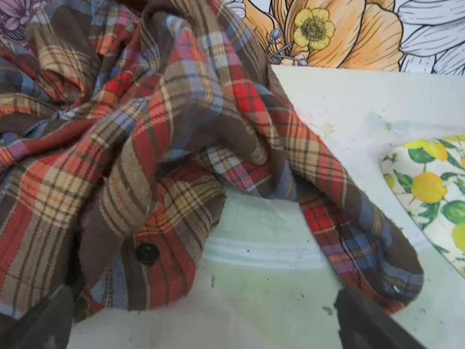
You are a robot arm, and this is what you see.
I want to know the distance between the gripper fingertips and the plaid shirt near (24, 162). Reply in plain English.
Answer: From the fingertips, the distance to the plaid shirt near (24, 162) comes to 4.5 inches.
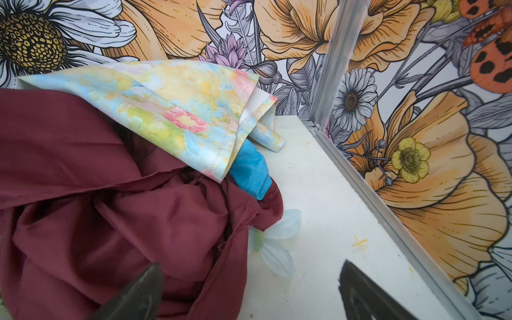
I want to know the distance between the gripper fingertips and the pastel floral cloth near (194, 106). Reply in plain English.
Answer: From the fingertips, the distance to the pastel floral cloth near (194, 106) comes to 7.1 inches.
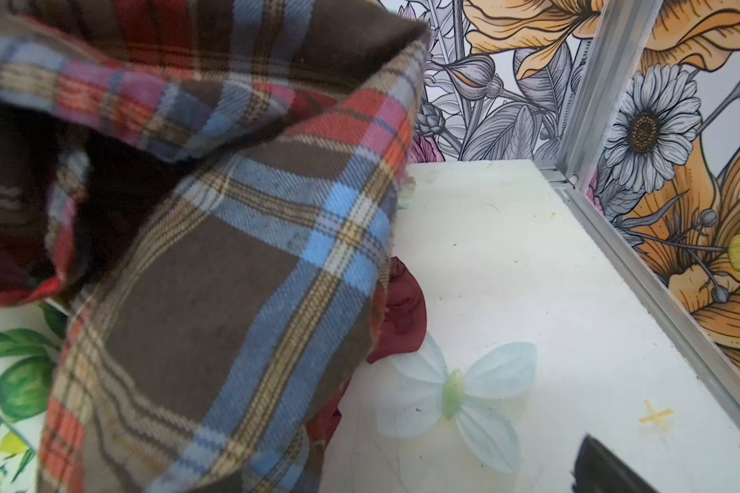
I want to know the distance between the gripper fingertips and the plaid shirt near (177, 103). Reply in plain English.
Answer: From the fingertips, the distance to the plaid shirt near (177, 103) comes to 4.1 inches.
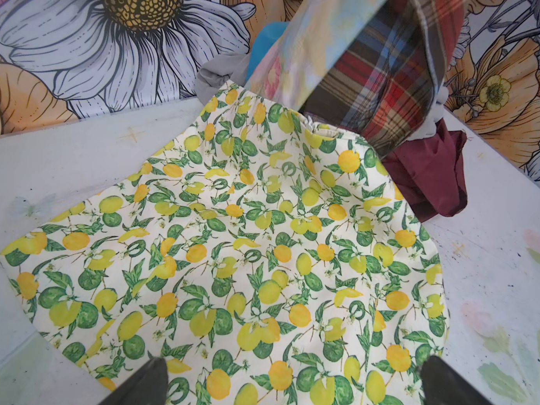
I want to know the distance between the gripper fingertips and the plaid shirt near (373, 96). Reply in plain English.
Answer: From the fingertips, the distance to the plaid shirt near (373, 96) comes to 10.1 inches.
